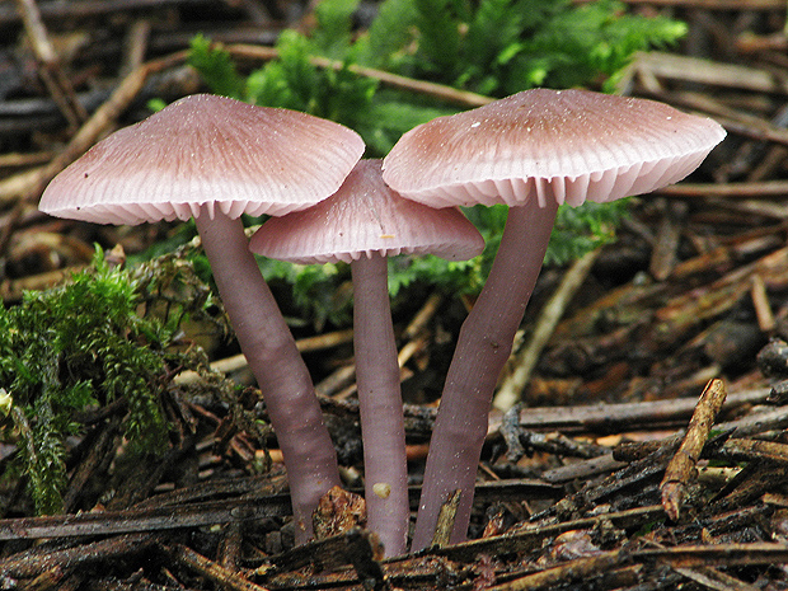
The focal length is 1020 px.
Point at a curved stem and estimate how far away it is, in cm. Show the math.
Position in the image: (479, 370)
Endpoints: (421, 548), (533, 202)
Apparent size = sqrt((533 - 421)**2 + (548 - 202)**2) = 364 px
Real size ~ 3.8 cm
Depth = focal length * real size / apparent size = 1020 * 3.8 / 364 = 10.6 cm
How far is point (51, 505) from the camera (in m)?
0.104
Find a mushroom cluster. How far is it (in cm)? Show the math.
Position in the image: (380, 226)
Endpoints: (45, 211), (721, 140)
Apparent size = sqrt((721 - 45)**2 + (211 - 140)**2) = 680 px
Real size ~ 6.7 cm
Depth = focal length * real size / apparent size = 1020 * 6.7 / 680 = 10.1 cm
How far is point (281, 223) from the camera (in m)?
0.104
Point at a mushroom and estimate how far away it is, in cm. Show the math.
Position in the image: (531, 184)
Endpoints: (413, 547), (585, 93)
Apparent size = sqrt((585 - 413)**2 + (547 - 93)**2) = 485 px
Real size ~ 4.7 cm
Depth = focal length * real size / apparent size = 1020 * 4.7 / 485 = 9.9 cm
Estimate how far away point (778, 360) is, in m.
0.108
